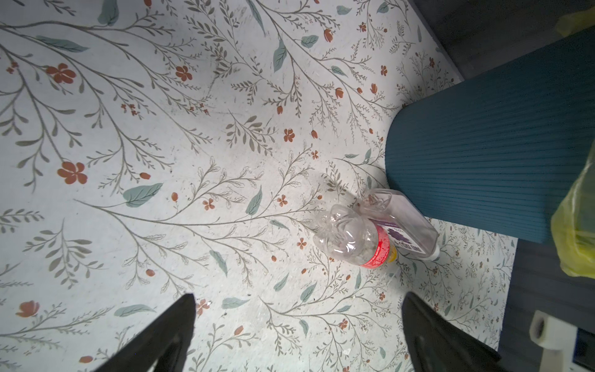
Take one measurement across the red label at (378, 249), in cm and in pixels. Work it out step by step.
Actual size: about 5.1 cm
Edge pixels: (372, 268), (385, 231)
Apparent size = sqrt((385 - 372)^2 + (268 - 231)^2) = 39 px
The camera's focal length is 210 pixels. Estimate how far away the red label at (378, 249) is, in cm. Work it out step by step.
Distance = focal length * actual size / apparent size = 210 * 5.1 / 39 = 27.5 cm
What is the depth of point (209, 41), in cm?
22.5
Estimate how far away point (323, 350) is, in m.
0.308
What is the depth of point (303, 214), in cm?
28.6
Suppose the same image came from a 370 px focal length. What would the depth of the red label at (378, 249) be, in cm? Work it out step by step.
Distance = focal length * actual size / apparent size = 370 * 5.1 / 39 = 48.4 cm
